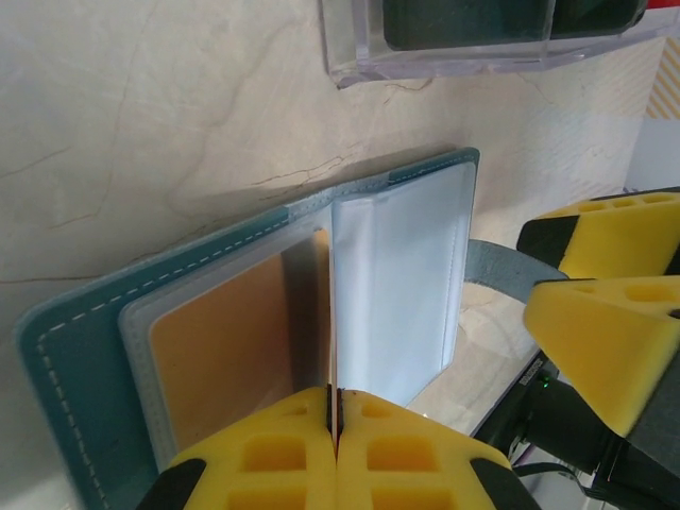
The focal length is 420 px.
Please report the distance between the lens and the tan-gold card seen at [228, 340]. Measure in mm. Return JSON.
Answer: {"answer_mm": 92}
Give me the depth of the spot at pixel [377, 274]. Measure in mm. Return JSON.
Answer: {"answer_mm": 133}
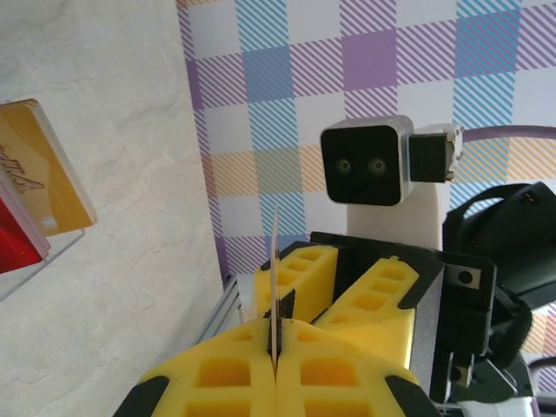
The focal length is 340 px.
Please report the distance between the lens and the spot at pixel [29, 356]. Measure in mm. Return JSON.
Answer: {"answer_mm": 273}
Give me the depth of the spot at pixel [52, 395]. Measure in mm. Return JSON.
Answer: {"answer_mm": 291}
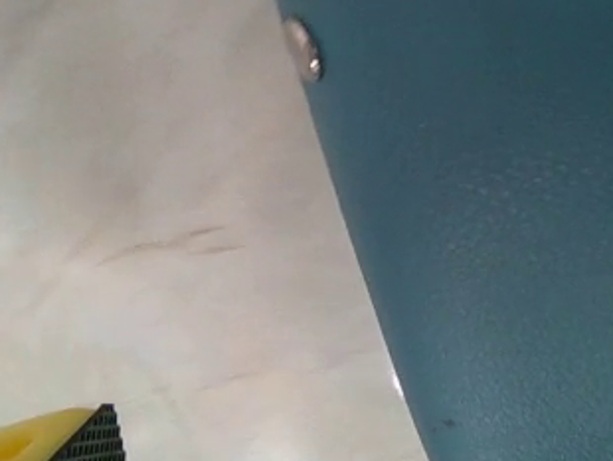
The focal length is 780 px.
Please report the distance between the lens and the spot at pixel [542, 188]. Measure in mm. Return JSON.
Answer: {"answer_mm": 77}
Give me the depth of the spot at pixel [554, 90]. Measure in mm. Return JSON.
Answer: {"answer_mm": 71}
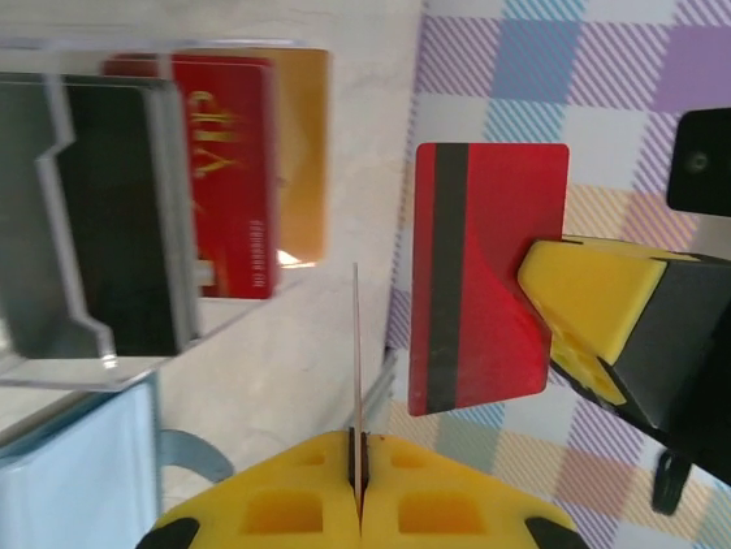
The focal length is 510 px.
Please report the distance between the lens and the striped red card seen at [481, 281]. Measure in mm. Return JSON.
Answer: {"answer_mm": 160}
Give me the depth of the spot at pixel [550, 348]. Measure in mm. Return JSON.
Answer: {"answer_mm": 175}
